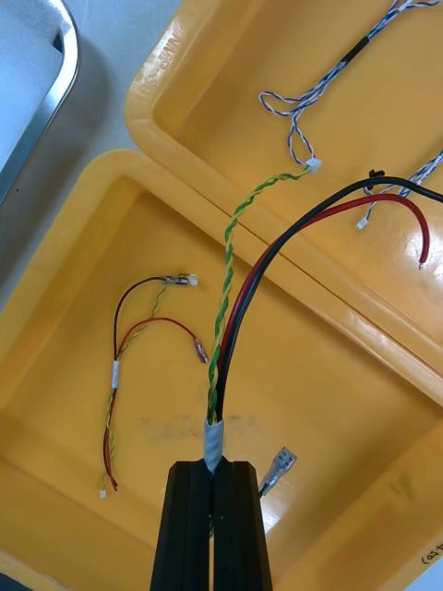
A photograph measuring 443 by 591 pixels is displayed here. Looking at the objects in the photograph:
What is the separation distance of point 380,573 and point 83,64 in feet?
1.400

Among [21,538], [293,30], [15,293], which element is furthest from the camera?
[21,538]

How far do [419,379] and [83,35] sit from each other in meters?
0.315

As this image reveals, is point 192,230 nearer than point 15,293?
No

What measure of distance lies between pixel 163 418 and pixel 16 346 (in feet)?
0.431

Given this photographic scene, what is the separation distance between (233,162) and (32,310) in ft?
0.546

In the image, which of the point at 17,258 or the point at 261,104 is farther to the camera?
the point at 17,258

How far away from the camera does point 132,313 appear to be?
284mm

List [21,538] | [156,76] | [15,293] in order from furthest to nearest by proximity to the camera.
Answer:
[21,538]
[15,293]
[156,76]

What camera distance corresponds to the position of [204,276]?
0.907ft

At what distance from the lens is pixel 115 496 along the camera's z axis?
0.323 meters

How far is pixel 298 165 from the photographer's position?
0.257 meters

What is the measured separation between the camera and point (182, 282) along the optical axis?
0.895ft

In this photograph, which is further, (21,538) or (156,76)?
(21,538)

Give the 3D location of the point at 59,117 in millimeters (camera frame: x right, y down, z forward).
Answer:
(-109, -126, 256)

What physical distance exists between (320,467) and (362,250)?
187 mm

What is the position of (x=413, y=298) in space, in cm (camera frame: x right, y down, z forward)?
(15.4, 0.3, 27.9)

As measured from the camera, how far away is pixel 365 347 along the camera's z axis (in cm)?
22.1

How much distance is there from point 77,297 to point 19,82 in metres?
0.153

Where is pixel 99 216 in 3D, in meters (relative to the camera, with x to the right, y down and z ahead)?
(-0.069, -0.047, 0.218)

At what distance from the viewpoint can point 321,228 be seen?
26.7 centimetres

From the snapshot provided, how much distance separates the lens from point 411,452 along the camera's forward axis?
0.983ft

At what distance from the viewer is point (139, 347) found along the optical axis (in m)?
0.290
